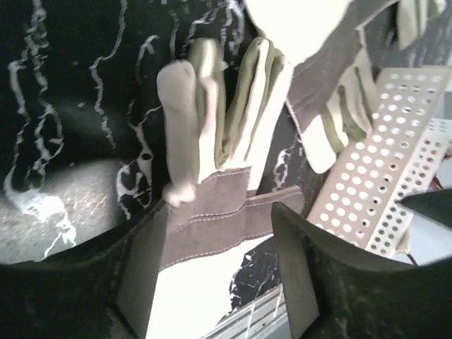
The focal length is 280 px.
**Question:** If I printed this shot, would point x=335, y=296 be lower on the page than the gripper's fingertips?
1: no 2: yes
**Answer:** 2

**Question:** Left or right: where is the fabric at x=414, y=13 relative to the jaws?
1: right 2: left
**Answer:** 1

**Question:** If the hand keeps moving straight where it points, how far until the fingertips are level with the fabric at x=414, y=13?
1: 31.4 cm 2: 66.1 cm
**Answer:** 1

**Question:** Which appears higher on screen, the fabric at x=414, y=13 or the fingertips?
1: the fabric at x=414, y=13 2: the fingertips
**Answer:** 1

